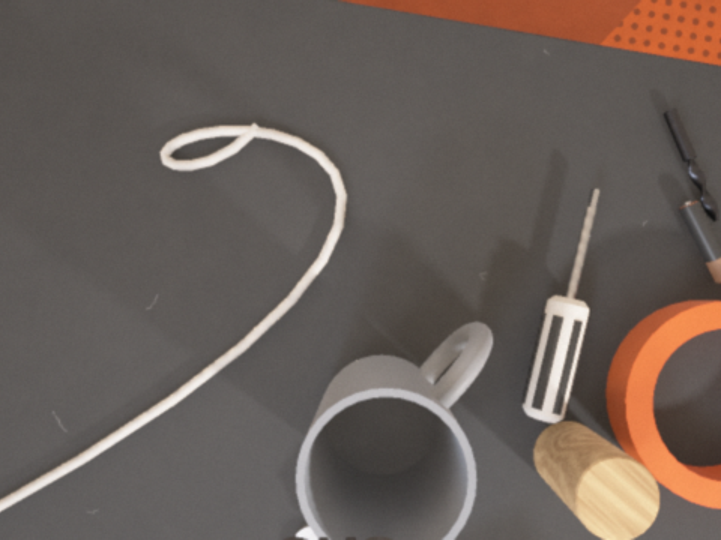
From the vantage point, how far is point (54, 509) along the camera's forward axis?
0.312 m

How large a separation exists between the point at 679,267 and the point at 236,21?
27.5 cm

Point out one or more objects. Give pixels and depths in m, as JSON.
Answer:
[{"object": "cylinder", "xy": [597, 480], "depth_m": 0.243}, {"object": "mug", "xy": [394, 447], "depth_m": 0.305}, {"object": "screwdriver", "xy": [561, 339], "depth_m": 0.287}, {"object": "battery", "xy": [706, 242], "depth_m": 0.298}]

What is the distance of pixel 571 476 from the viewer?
9.91 inches

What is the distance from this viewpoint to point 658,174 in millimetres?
310

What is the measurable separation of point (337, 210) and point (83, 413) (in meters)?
0.175

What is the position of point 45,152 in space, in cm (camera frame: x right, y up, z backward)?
(-17.1, 6.4, -31.7)

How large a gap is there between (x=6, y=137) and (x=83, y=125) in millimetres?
42

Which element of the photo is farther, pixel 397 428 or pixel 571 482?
pixel 397 428

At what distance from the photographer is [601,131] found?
1.020ft

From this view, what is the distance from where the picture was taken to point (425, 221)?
31.2cm

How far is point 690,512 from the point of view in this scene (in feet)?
0.999

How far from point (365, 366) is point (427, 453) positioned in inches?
2.59

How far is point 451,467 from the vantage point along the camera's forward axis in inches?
9.68

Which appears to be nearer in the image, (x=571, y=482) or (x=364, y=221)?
(x=571, y=482)

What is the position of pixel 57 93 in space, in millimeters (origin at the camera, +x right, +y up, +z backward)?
(-165, 96, -318)

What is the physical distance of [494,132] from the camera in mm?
312
